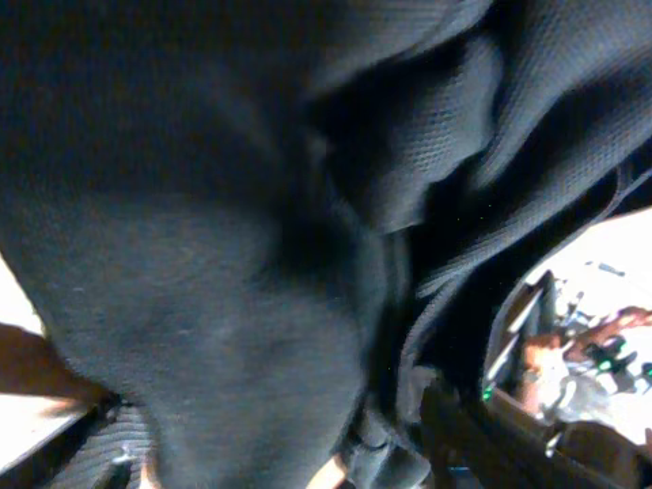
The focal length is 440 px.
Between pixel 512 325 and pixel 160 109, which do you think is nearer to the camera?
pixel 160 109

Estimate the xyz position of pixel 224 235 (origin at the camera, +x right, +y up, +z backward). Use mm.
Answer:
(-20, 2, -84)

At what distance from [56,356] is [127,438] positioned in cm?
1.9

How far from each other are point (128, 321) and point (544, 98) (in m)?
0.09

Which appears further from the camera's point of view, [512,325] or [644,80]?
[512,325]

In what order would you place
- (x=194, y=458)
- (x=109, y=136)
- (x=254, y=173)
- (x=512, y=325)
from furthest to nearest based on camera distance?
1. (x=512, y=325)
2. (x=194, y=458)
3. (x=254, y=173)
4. (x=109, y=136)

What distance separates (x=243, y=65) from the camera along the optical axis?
69 mm

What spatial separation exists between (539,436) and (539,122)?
0.38 metres

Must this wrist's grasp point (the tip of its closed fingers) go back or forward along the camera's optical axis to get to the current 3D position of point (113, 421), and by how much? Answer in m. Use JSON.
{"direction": "back", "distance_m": 0.024}

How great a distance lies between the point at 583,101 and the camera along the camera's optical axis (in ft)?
0.30

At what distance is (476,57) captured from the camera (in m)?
0.08

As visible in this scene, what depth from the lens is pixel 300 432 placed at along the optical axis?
134mm

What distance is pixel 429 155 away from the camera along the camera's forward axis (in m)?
0.09

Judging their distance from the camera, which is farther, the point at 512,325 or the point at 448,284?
the point at 512,325

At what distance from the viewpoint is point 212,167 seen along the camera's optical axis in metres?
0.07

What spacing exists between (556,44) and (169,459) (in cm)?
12.4

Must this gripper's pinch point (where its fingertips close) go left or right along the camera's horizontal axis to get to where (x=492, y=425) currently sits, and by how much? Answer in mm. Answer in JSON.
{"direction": "right", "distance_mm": 36}

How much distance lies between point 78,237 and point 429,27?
6.6cm

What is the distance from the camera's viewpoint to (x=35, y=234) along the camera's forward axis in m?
0.06

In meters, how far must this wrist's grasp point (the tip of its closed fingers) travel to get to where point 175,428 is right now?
0.03

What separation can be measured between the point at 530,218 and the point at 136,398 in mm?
93

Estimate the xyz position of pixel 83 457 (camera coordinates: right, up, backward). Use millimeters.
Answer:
(-35, -31, -60)

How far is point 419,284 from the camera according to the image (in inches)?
4.70

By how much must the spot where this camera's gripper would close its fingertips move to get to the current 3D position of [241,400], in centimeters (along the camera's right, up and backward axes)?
(-1.2, -0.6, -1.7)

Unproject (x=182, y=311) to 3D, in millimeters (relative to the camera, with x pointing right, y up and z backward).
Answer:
(-29, -13, -85)

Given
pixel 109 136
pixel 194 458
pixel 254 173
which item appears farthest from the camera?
pixel 194 458

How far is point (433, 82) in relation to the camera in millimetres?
79
